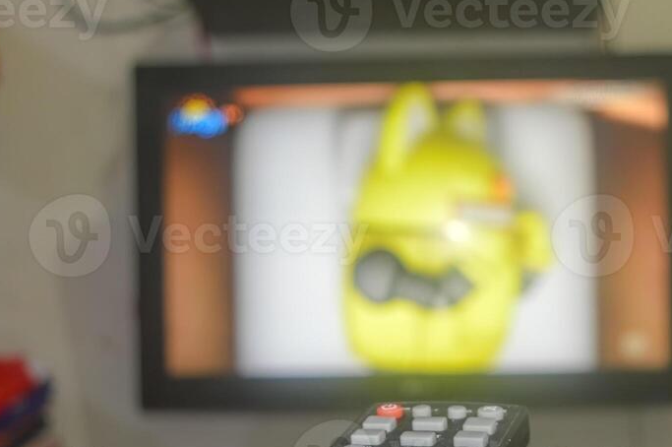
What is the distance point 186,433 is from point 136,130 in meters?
0.44

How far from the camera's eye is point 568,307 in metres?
1.27

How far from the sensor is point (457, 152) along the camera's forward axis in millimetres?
1296

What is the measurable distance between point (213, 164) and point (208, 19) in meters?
0.21

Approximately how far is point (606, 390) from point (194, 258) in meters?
0.57

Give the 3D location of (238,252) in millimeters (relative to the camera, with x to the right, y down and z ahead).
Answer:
(-129, 40, 1330)

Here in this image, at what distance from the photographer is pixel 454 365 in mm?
1273

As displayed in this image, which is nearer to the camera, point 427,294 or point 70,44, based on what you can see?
point 427,294

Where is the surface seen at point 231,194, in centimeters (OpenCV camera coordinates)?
(-14, -4, 134)

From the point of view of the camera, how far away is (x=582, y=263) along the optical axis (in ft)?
4.18

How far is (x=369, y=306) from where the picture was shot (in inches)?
51.1

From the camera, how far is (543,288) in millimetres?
1276

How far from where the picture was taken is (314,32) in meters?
1.43

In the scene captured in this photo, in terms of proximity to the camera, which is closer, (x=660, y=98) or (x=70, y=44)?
(x=660, y=98)

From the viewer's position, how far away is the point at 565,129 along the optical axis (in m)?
1.29

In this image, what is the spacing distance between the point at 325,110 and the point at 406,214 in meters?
0.18

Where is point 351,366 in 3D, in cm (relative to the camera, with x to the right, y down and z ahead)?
(2, 19, 129)

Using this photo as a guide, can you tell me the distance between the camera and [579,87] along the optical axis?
1284 mm

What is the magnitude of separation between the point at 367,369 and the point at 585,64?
49 centimetres

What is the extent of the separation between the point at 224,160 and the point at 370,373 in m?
0.35
